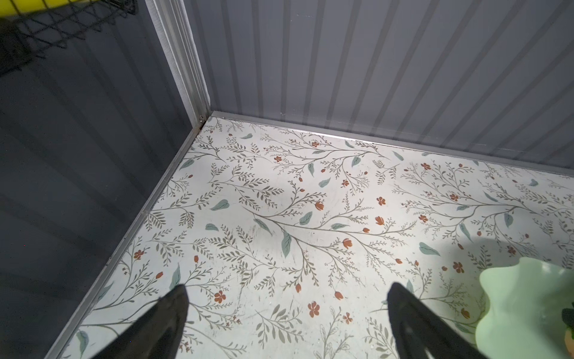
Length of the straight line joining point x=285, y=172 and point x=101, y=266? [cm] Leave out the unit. 33.6
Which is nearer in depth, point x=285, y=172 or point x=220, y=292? point x=220, y=292
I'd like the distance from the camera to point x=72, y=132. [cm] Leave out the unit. 25.7
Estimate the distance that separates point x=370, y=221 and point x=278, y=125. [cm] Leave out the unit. 28.4
